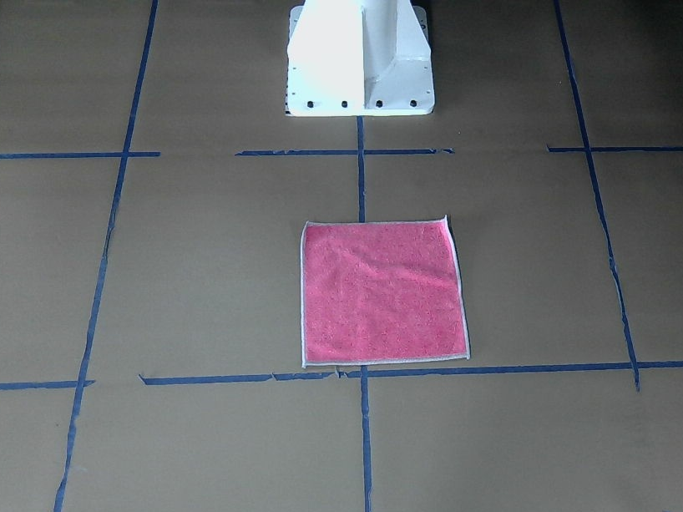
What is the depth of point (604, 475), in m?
0.788
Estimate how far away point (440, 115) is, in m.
1.029
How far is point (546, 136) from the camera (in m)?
1.025
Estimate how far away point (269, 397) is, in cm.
81.3
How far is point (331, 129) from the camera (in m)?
1.012
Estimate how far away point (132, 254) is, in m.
0.894
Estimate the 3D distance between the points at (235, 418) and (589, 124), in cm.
79.0
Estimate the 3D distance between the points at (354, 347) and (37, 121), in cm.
69.2
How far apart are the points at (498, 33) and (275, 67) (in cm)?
43.5
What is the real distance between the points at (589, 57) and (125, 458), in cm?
106.2
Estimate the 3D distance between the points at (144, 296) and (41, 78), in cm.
49.6
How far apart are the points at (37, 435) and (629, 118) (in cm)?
108.4
